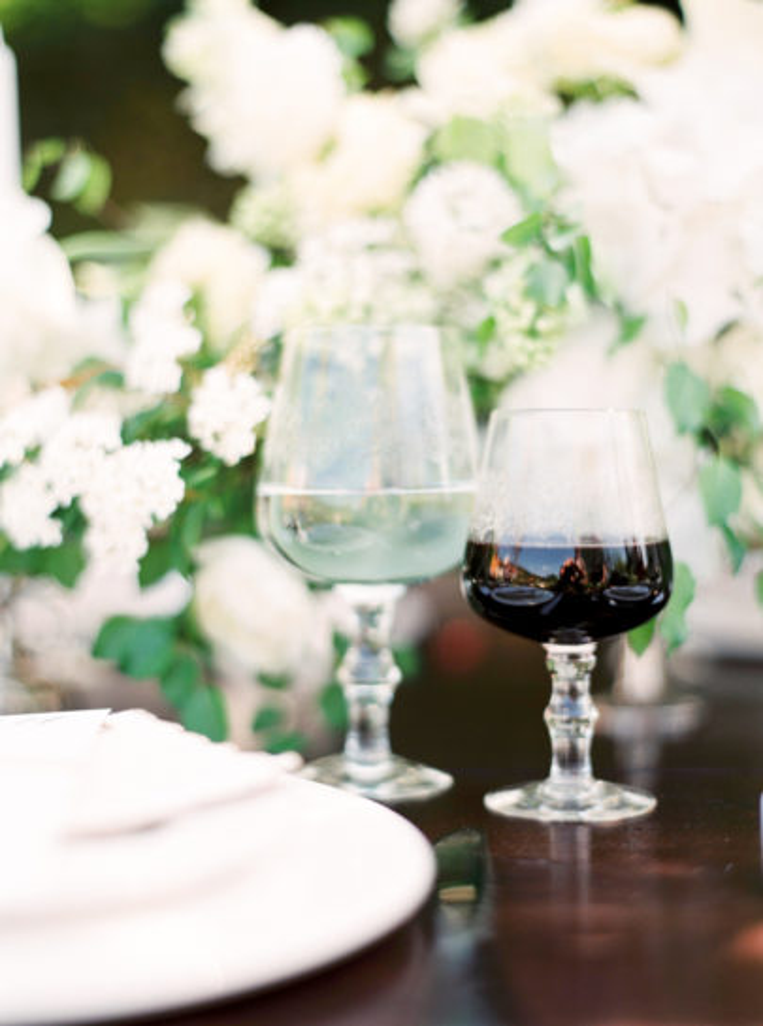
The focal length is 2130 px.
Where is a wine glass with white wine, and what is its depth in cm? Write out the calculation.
Position in the image: (372, 507)
Opposite edges: (368, 326), (375, 797)
Size in the image = √((375 − 368)² + (797 − 326)²) = 471 px
True size ≈ 17.6 cm
Distance from the camera = focal length × true size / size in the image = 2130 × 17.6 / 471 = 79.6 cm
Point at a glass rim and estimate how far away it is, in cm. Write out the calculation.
Position in the image: (568, 411)
Opposite edges: (490, 415), (645, 411)
Size in the image = √((645 − 490)² + (415 − 411)²) = 155 px
True size ≈ 5.3 cm
Distance from the camera = focal length × true size / size in the image = 2130 × 5.3 / 155 = 72.8 cm
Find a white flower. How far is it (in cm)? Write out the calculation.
Position in the image: (260, 610)
Opposite edges: (200, 546), (324, 678)
Size in the image = √((324 − 200)² + (678 − 546)²) = 181 px
True size ≈ 7.8 cm
Distance from the camera = focal length × true size / size in the image = 2130 × 7.8 / 181 = 91.8 cm
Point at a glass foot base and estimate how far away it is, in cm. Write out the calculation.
Position in the image: (569, 806)
Opposite edges: (485, 802), (656, 802)
Size in the image = 656 − 485 = 171 px
True size ≈ 6.0 cm
Distance from the camera = focal length × true size / size in the image = 2130 × 6.0 / 171 = 74.7 cm
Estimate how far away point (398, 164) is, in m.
0.924
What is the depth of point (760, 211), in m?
0.822
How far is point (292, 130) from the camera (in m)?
0.956
